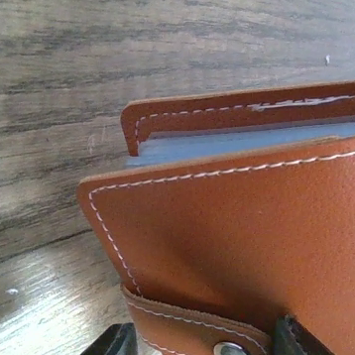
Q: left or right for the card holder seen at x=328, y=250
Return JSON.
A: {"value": "right"}
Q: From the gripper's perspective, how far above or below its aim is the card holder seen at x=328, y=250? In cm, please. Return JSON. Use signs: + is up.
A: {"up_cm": 3.1}
